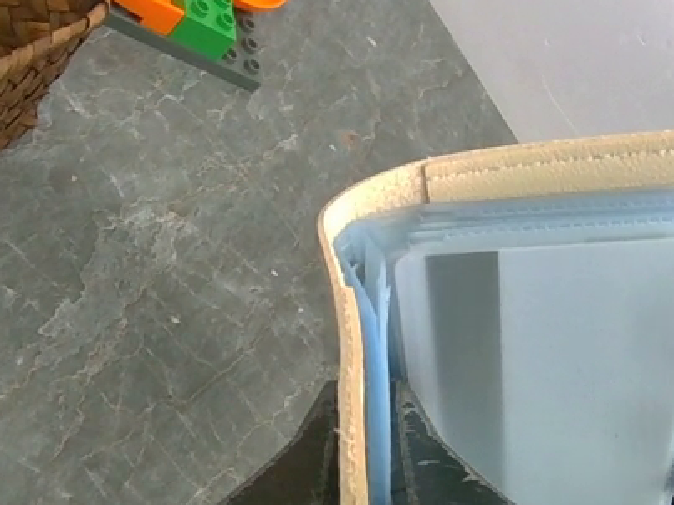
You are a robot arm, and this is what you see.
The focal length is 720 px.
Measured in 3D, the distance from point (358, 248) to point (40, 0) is 8.7 inches.
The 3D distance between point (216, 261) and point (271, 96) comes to 5.4 inches.
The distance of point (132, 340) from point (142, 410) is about 1.2 inches.
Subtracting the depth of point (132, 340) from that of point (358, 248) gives -7.1 inches.
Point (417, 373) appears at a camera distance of 5.5 inches.
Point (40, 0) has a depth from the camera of 11.4 inches.
